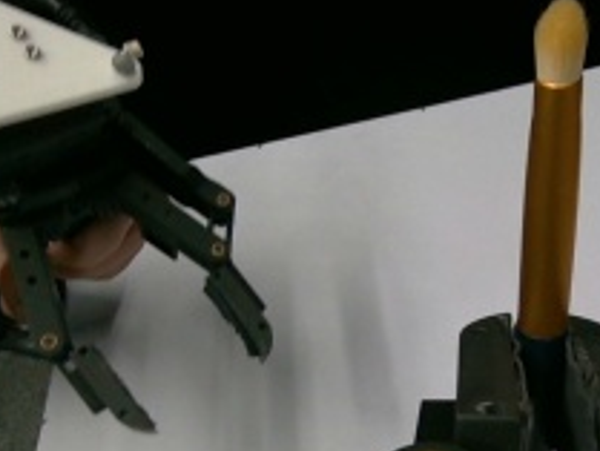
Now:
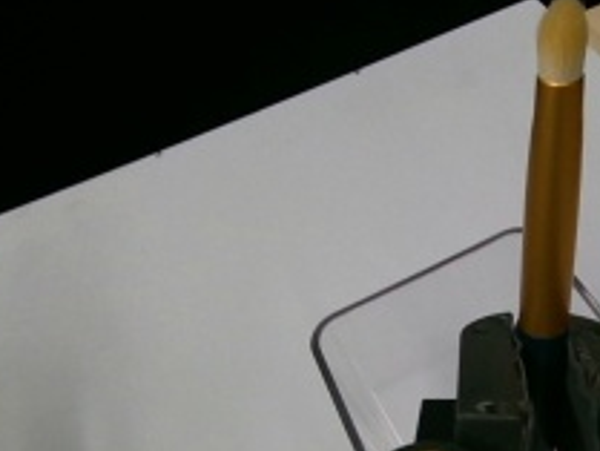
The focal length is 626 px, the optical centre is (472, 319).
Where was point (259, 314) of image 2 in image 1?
[500, 231]
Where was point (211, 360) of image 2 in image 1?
[465, 255]
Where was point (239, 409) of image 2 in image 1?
[486, 289]
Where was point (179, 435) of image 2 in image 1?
[442, 298]
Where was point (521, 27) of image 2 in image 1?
out of view
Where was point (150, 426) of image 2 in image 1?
[421, 290]
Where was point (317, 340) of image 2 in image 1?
out of view
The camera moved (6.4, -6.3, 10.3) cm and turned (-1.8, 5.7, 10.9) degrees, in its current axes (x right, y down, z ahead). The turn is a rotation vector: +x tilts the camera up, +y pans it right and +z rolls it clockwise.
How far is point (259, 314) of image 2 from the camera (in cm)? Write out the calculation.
Match in image 1: (500, 231)
Lens distortion: small
Without the rotation = (500, 231) rotated by (1.8, -5.7, -10.9) degrees = (419, 213)
Shift in x = 419 - 259 = 160 px
Pixels from centre = 419 - 472 = -53 px
Depth = (focal length * move right - pixels from centre * move ahead) / shift = (626 * 6.4 - (-53) * 10.3) / 160 = (4006.4 - (-545.9)) / 160 = 4552.3 / 160 = 28.5 cm
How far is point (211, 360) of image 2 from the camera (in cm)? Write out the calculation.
Match in image 1: (465, 255)
Lens distortion: small
Without the rotation = (465, 255) rotated by (1.8, -5.7, -10.9) degrees = (389, 243)
Shift in x = 389 - 211 = 178 px
Pixels from centre = 389 - 472 = -83 px
Depth = (focal length * move right - pixels from centre * move ahead) / shift = (626 * 6.4 - (-83) * 10.3) / 178 = (4006.4 - (-854.9)) / 178 = 4861.3 / 178 = 27.3 cm
